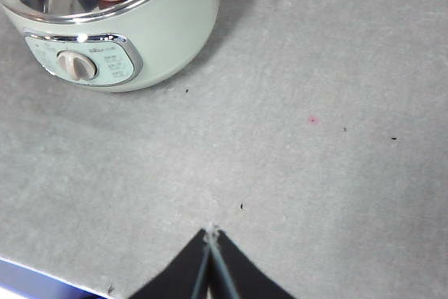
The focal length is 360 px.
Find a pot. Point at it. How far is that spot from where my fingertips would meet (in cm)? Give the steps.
Where the fingertips would meet: at (213, 236), depth ≈ 13.4 cm
Pot: at (160, 41), depth ≈ 37.8 cm
Ahead = object depth − fingertip depth = 37.8 − 13.4 = 24.4 cm
Right of the fingertips ≈ -5.6 cm
Down from the fingertips ≈ -15.8 cm
Distance = √(ahead² + right² + down²) = √(24.4² + (-5.6)² + (-15.8)²) = 29.6 cm
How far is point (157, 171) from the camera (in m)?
0.418
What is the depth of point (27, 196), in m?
0.422
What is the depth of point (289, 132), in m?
0.417
